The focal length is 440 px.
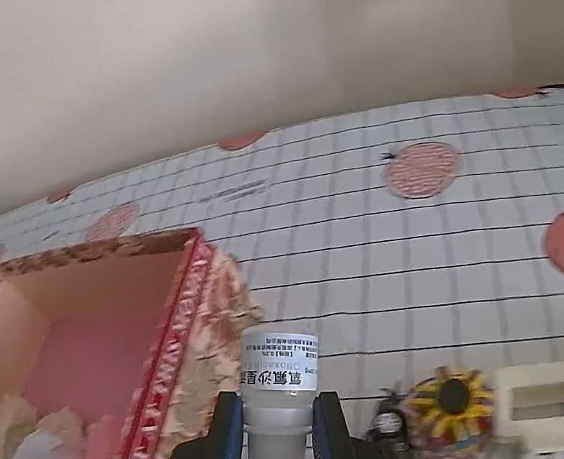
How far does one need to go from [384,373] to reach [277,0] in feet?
1.239

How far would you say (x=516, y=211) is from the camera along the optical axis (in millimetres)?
287

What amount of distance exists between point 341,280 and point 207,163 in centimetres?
23.3

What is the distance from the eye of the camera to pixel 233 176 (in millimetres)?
434

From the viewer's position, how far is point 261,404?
113 millimetres

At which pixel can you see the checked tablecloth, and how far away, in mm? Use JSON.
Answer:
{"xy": [481, 228], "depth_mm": 291}

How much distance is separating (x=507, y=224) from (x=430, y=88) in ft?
0.761

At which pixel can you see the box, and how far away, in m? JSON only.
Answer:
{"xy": [93, 350], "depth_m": 0.316}

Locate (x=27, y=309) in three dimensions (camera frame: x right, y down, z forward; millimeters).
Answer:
(-220, 65, 331)

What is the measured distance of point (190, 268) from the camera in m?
0.227

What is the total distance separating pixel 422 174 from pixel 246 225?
0.154 m

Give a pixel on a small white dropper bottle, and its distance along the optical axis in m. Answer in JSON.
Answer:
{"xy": [279, 393], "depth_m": 0.114}

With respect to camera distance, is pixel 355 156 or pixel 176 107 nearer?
pixel 355 156

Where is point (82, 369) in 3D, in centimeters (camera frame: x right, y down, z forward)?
(-15.6, 10.7, 30.8)

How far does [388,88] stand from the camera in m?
0.470

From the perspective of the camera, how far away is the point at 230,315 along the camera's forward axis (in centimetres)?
25.0

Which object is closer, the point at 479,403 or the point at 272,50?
the point at 479,403

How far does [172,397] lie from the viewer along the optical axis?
19.1 cm

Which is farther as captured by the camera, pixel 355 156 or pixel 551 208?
pixel 355 156

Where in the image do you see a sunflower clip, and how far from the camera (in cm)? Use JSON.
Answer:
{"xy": [452, 404], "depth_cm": 17.5}

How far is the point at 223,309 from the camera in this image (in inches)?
9.58
